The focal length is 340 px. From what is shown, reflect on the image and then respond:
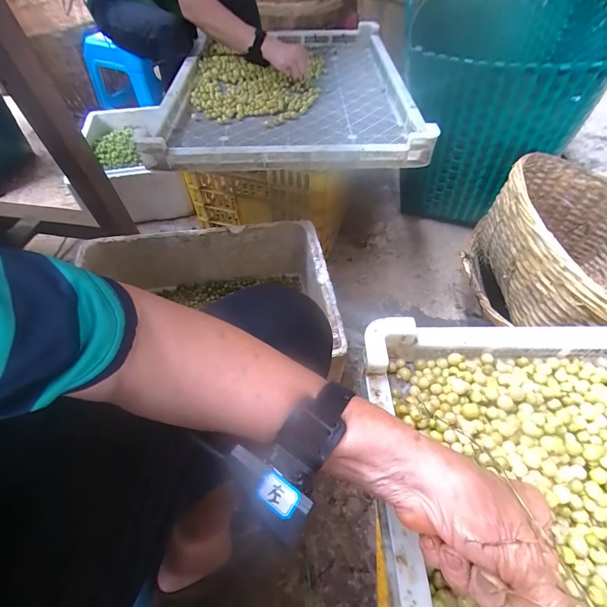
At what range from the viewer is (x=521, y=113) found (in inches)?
28.53

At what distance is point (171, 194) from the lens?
102.9cm

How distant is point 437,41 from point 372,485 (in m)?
1.494

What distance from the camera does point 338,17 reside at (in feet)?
4.666

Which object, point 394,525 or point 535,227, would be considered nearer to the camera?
point 394,525

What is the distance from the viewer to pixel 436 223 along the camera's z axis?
1083mm

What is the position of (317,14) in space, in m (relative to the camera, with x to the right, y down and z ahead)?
(0.056, -1.152, 1.340)

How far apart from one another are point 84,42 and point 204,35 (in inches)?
20.53

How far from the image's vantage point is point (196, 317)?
260mm

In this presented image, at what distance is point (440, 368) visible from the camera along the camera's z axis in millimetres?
401

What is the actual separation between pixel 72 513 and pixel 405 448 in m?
0.251

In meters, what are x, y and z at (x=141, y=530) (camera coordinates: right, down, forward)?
(-0.130, 0.181, 0.269)

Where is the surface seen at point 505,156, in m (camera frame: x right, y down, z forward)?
(0.490, -0.358, 0.818)

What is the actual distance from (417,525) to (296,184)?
0.729m

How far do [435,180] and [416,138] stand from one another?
33.4 cm

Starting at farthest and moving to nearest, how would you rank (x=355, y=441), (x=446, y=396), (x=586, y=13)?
(x=586, y=13) > (x=446, y=396) > (x=355, y=441)

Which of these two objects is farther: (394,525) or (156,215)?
(156,215)

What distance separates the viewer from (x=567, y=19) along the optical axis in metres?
1.034

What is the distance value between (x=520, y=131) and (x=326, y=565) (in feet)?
3.131

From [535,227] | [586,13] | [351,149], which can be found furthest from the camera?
[586,13]

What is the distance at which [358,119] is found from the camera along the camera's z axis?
0.847 meters

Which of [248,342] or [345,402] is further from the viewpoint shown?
[248,342]

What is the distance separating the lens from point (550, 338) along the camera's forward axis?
15.84 inches
